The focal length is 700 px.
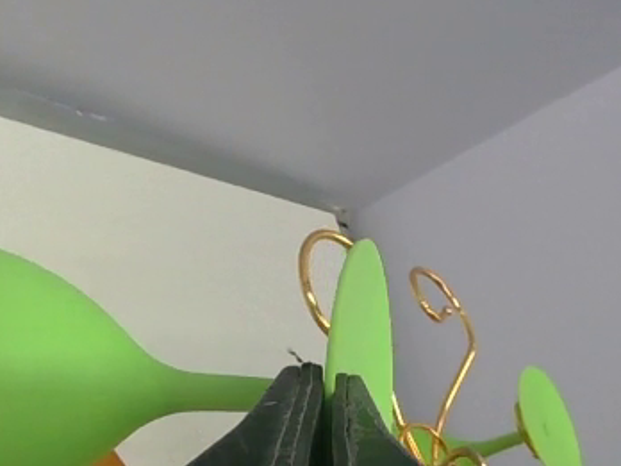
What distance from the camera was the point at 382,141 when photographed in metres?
0.925

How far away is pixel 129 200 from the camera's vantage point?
0.712m

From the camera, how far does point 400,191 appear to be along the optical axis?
1.062 metres

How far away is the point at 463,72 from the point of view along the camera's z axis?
815 millimetres

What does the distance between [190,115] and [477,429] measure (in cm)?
55.1

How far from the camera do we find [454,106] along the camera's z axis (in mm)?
879

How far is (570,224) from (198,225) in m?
0.476

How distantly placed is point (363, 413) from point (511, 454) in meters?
0.861

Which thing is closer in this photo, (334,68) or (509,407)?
(334,68)

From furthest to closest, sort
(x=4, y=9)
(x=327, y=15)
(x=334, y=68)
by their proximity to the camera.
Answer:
(x=334, y=68) → (x=327, y=15) → (x=4, y=9)

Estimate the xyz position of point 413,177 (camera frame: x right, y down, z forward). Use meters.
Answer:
(0.154, -0.081, 1.046)

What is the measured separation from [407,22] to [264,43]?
143 millimetres

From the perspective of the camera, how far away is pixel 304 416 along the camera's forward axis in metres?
0.110

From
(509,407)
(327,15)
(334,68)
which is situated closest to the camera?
(327,15)

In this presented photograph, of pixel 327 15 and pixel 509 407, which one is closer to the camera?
pixel 327 15

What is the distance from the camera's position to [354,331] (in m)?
0.154

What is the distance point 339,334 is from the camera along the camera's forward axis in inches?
5.65

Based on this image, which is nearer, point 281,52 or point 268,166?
point 281,52

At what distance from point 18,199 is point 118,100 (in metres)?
0.160

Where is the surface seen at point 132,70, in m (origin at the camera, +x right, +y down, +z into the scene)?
(-0.166, -0.151, 0.685)

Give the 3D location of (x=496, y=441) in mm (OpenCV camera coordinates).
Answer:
(112, 125, 404)

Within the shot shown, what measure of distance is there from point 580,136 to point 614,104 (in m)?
0.056

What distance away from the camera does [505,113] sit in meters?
0.931
